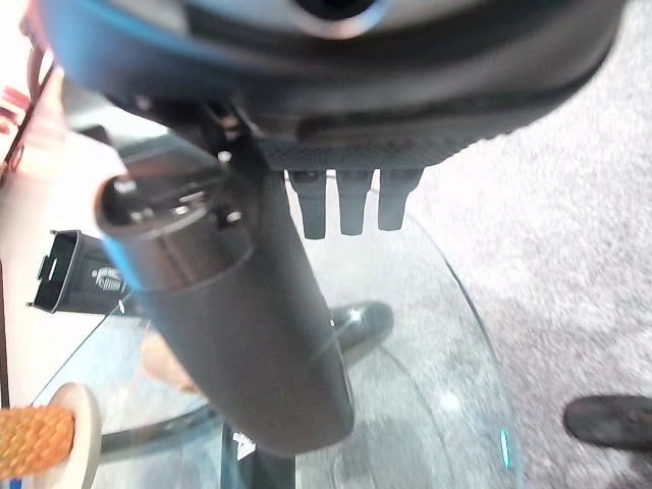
Q1. need distance the surface at (479, 108) to the surface at (379, 434)
I need it in cm. Roughly is fine. Format: JSON
A1. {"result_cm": 68}

Q2. need distance the surface at (276, 373) to the surface at (333, 363)
I need it in cm. Roughly is fine. Format: JSON
A2. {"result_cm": 2}

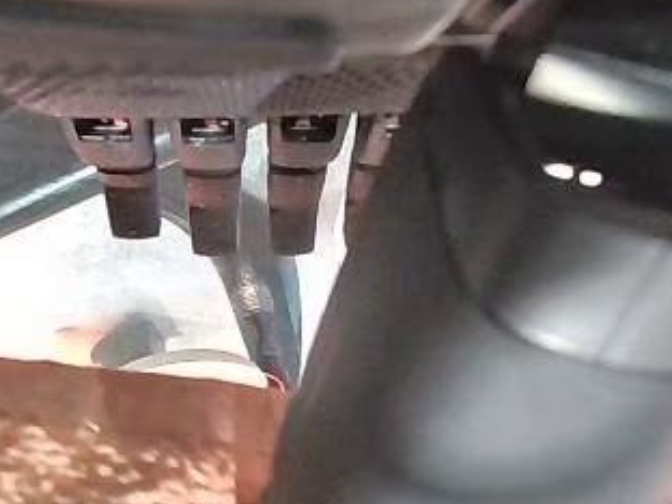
Q3. need distance the surface at (121, 72) to the surface at (287, 136)
I need it in cm. Roughly is fine. Format: JSON
A3. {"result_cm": 8}

Q4. need distance the surface at (604, 451) to the surface at (464, 1)
I need it in cm. Roughly is fine. Format: JSON
A4. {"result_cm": 4}

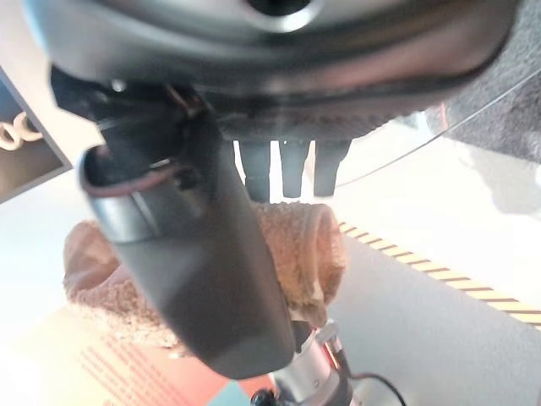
Q5. need distance the surface at (191, 294) to the surface at (524, 150)
I need it in cm. Roughly is fine. Format: JSON
A5. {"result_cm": 73}

Q6. need distance the surface at (324, 139) to the surface at (236, 111)
I need it in cm. Roughly is fine. Format: JSON
A6. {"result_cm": 3}

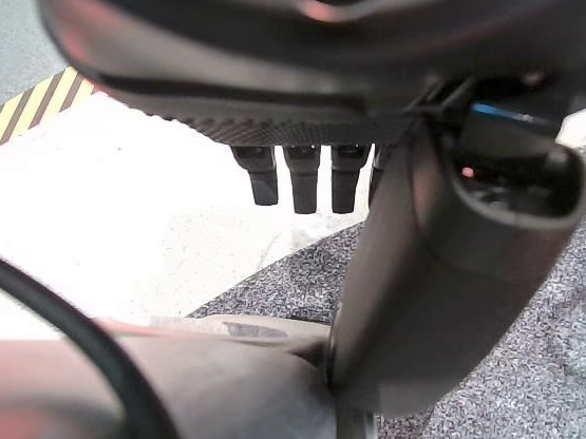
Q7. need distance the surface at (184, 336) to the surface at (540, 282)
I need it in cm. Roughly is fine. Format: JSON
A7. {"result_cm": 9}

Q8. need distance the surface at (282, 408) to the surface at (426, 262)
I need it in cm. Roughly is fine. Format: JSON
A8. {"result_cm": 5}

